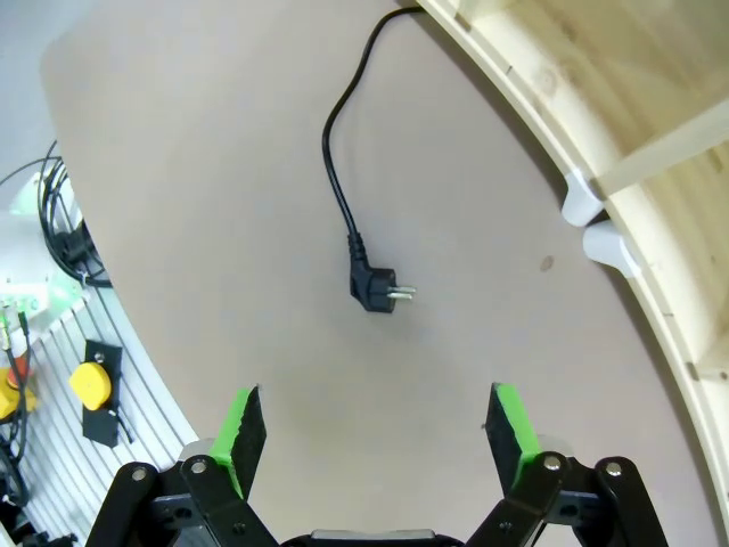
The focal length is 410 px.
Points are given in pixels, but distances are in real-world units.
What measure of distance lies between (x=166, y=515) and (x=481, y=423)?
31.1 centimetres

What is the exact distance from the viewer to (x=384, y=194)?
35.8 cm

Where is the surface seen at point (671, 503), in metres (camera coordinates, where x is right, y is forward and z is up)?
(0.357, 0.332, -0.257)

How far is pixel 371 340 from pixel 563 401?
0.190 m

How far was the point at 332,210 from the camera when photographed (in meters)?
0.358

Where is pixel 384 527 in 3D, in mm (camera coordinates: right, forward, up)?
(18, 339, -228)

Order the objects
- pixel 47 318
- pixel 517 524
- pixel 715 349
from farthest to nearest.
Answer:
pixel 47 318, pixel 715 349, pixel 517 524

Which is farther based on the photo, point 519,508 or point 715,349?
point 715,349

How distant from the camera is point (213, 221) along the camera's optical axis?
1.179 ft

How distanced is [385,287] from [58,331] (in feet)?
1.687

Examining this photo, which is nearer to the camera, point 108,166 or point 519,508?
point 519,508

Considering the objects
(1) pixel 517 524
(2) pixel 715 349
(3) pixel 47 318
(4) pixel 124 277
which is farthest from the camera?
(3) pixel 47 318

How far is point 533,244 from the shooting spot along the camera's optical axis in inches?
13.88

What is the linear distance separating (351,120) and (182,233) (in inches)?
7.46

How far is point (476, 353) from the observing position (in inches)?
13.71

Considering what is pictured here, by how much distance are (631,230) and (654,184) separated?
52mm

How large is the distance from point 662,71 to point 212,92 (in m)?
0.452

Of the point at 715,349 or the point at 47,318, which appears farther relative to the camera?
the point at 47,318

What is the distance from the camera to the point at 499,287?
0.351 m

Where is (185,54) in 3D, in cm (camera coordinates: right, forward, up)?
(-19.8, 37.3, 25.1)

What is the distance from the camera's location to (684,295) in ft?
0.916

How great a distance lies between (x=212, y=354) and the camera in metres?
0.351

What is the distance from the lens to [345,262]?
1.165ft
